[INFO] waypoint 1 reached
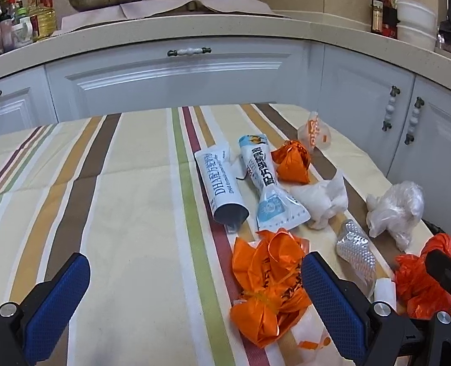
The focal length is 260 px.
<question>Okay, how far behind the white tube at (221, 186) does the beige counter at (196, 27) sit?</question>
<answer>My estimate is 14 inches.</answer>
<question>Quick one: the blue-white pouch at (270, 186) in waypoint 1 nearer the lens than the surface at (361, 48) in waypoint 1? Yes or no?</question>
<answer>yes</answer>
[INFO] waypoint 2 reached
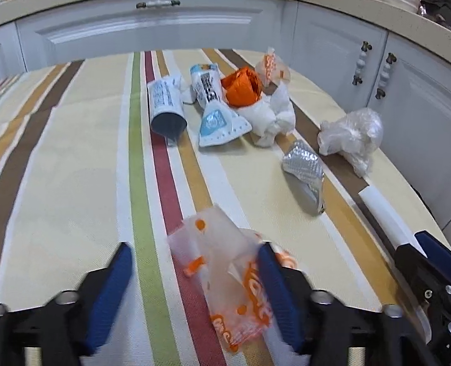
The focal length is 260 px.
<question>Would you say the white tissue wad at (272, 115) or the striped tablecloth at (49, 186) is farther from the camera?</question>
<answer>It's the white tissue wad.</answer>
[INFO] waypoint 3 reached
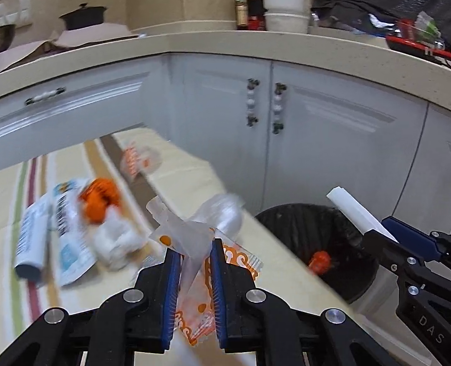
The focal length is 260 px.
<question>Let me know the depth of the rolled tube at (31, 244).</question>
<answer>Estimated at 7 inches.</answer>
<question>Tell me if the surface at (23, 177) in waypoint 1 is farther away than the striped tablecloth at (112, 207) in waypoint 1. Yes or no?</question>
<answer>yes</answer>
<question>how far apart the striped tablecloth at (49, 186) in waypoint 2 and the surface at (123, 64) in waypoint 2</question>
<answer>About 11 inches.</answer>
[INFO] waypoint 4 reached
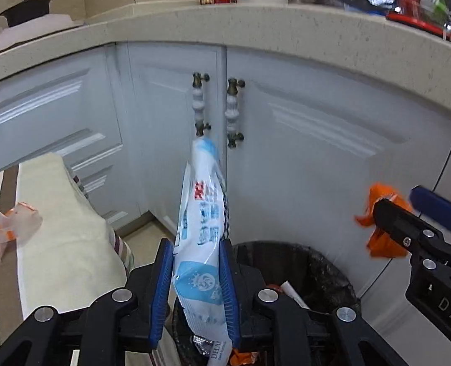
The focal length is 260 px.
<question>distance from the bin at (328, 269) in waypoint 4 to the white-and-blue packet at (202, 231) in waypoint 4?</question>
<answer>Estimated: 13 inches.</answer>
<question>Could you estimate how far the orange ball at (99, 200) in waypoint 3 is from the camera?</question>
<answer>9 inches from the camera.</answer>
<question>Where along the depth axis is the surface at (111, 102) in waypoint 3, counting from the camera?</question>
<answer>Approximately 27 inches.</answer>
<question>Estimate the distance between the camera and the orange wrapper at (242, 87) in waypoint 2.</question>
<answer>About 10 inches.</answer>
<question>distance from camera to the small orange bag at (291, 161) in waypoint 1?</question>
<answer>Somewhere near 10 inches.</answer>
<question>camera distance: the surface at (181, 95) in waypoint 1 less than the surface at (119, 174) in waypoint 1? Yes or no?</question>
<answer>no</answer>
